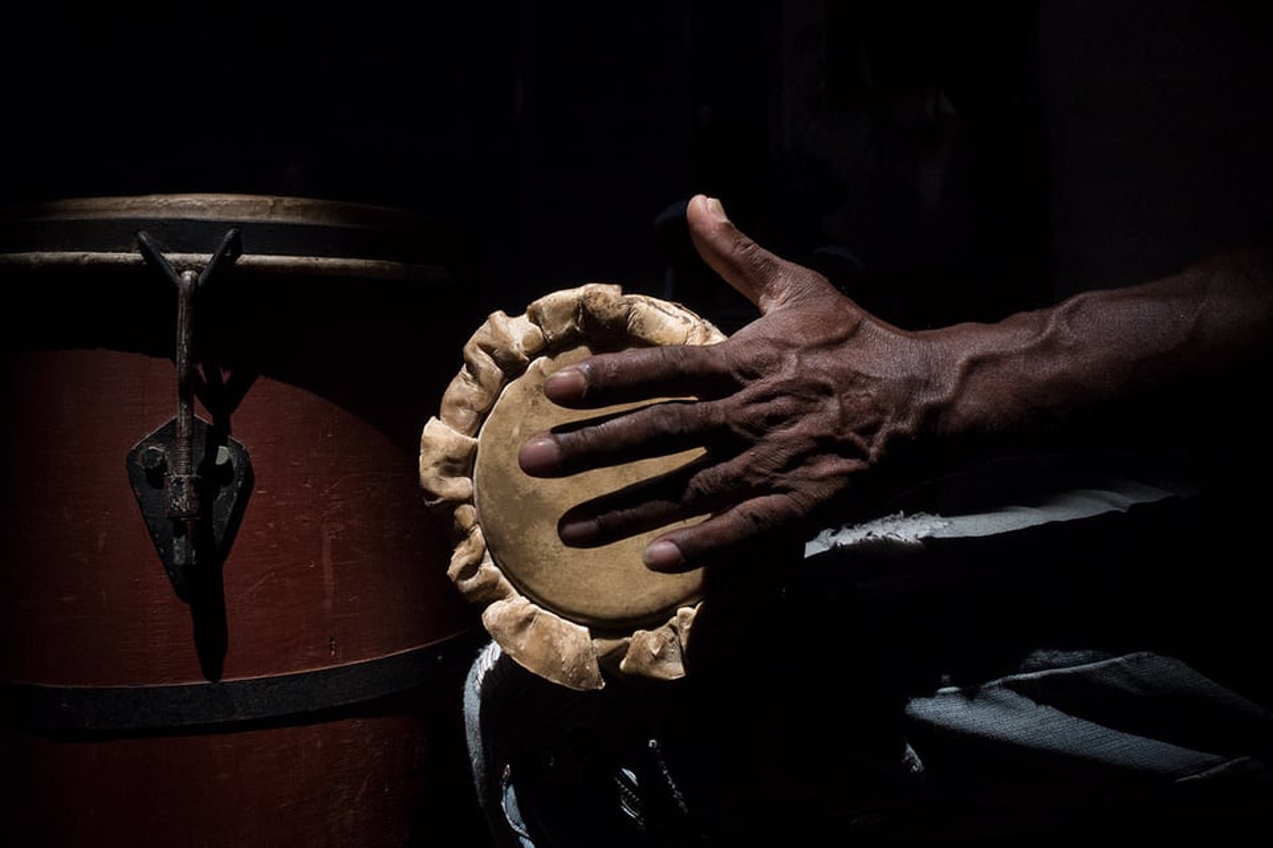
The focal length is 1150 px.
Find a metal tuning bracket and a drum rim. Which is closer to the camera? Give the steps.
Metal tuning bracket: pixel (190, 451), depth ≈ 57.7 cm
Drum rim: pixel (456, 478), depth ≈ 50.6 cm
Compare the depths: 50.6 < 57.7
Answer: drum rim
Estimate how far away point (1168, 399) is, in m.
0.469
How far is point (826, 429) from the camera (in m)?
0.451
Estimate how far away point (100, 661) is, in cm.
60.0
